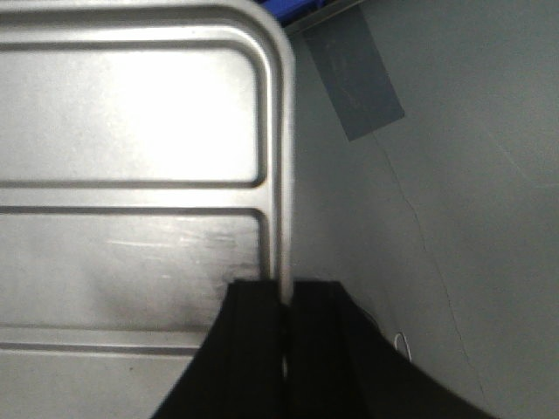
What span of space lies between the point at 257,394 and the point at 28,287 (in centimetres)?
9.2

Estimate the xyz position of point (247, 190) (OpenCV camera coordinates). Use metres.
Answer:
(-0.009, -0.001, 0.117)

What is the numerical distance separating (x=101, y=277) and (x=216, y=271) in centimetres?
3.3

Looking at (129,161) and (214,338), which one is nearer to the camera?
(214,338)

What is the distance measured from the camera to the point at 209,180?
0.384ft

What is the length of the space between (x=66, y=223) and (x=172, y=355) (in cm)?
5.1

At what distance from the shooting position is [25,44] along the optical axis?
4.58 inches

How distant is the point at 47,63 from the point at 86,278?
0.06 m

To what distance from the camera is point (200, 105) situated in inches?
4.61

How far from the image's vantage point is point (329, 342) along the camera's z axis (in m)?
0.09

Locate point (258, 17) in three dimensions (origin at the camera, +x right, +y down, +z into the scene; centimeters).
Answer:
(-0.5, -4.4, 10.6)

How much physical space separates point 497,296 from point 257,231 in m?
0.97

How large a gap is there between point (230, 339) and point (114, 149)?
0.06 meters

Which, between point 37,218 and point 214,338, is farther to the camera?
point 37,218

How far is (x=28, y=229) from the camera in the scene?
124mm

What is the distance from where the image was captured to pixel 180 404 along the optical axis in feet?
0.22

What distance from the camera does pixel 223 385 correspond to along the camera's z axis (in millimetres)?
72

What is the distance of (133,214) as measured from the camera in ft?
0.39

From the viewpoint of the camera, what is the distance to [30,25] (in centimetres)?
11.3

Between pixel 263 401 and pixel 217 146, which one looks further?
pixel 217 146

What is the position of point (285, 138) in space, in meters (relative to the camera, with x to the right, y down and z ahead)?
(0.002, -0.015, 0.115)
